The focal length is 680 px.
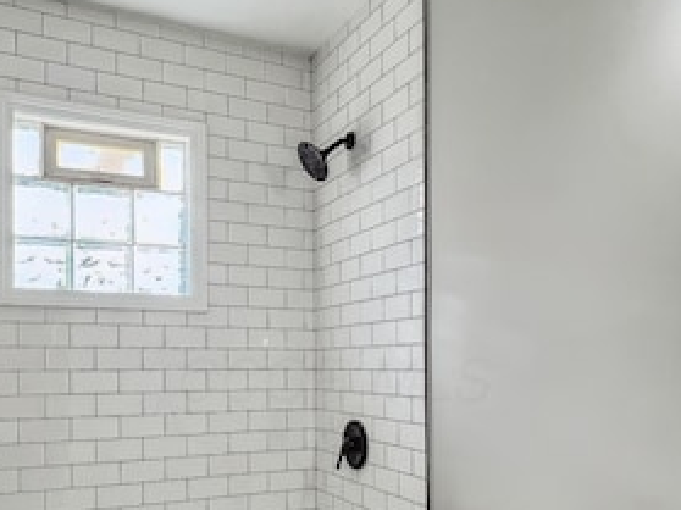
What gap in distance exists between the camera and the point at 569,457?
1.56 metres

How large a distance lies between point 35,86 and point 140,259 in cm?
68

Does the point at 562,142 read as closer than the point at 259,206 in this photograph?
Yes

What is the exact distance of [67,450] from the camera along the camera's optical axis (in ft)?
7.74

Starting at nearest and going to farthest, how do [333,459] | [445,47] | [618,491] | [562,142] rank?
[618,491], [562,142], [445,47], [333,459]

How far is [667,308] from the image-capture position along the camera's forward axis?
4.51 feet

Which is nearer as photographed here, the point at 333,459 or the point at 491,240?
the point at 491,240

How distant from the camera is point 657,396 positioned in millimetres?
1367

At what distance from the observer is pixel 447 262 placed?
2077mm

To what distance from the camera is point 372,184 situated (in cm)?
251

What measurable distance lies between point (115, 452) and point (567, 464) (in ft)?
5.38

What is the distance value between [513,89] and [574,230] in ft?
1.52

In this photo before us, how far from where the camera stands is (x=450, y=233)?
208cm

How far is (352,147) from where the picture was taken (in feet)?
8.66

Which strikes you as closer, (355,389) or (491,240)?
(491,240)

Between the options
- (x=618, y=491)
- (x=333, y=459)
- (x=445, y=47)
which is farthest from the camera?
(x=333, y=459)

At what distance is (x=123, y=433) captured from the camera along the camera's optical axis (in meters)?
2.46

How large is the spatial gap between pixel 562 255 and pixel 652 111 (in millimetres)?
361

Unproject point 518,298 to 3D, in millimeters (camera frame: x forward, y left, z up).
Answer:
(1787, -464, -125)

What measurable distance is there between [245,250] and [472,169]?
42.8 inches

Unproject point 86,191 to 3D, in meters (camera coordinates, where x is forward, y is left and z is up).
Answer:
(2.62, 0.94, 0.21)

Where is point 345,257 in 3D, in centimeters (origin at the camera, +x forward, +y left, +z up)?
(266, -2, -3)

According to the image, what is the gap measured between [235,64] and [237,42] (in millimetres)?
86
